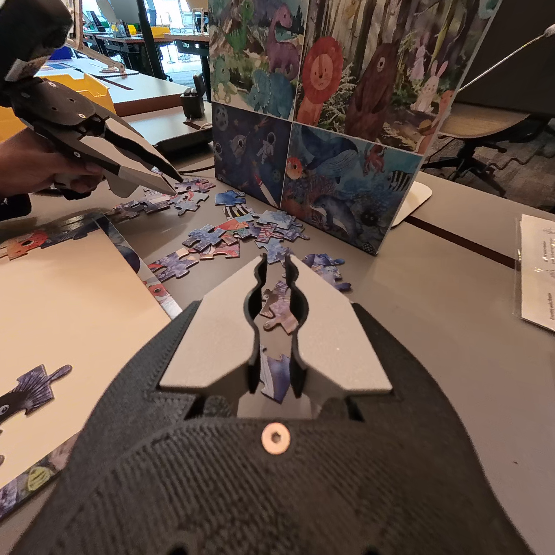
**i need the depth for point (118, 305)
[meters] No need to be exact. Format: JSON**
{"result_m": 0.23}

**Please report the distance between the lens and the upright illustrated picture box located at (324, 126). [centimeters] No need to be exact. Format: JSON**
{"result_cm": 25}

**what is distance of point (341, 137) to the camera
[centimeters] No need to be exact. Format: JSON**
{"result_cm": 25}

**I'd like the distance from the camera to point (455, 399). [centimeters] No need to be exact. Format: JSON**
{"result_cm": 17}

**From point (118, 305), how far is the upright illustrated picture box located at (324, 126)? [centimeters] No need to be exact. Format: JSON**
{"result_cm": 28}

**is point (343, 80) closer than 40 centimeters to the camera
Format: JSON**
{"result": true}

